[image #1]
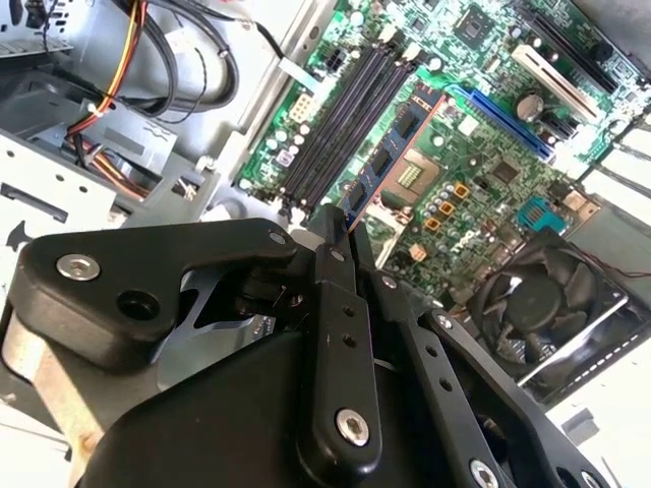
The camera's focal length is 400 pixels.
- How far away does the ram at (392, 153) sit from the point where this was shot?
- Around 0.144 meters.
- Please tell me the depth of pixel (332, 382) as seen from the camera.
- Around 0.069 meters.
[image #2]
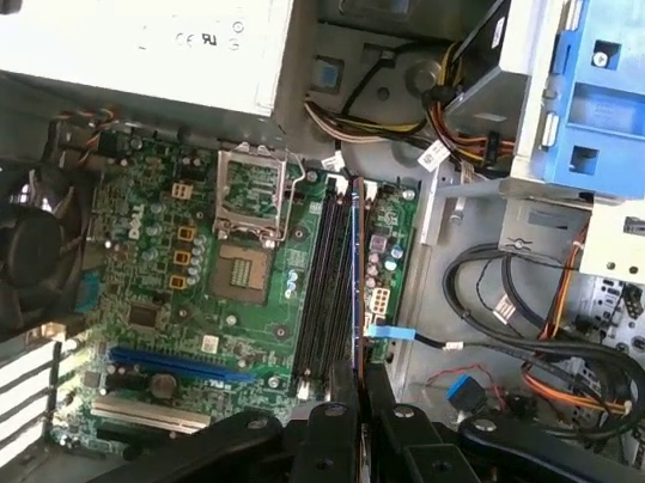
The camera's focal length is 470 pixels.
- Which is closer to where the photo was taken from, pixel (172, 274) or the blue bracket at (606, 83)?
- The blue bracket at (606, 83).
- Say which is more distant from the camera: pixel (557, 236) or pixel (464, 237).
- Pixel (464, 237).
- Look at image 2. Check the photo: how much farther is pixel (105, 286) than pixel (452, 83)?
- Around 0.050 meters.
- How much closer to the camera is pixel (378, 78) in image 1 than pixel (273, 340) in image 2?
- 0.067 meters.
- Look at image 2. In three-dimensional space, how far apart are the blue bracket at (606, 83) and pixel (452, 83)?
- Around 0.131 meters.
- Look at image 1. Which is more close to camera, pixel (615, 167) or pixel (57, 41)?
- Pixel (57, 41).
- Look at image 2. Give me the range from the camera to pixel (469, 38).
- Around 0.266 meters.
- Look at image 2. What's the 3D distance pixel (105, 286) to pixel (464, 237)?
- Around 0.276 meters.
